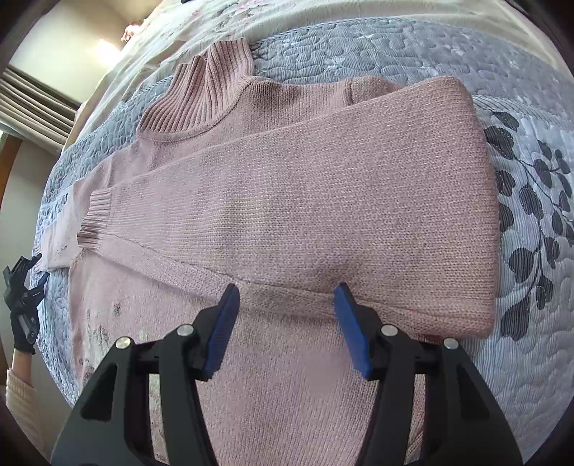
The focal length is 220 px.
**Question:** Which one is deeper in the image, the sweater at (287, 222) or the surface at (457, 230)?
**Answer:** the sweater at (287, 222)

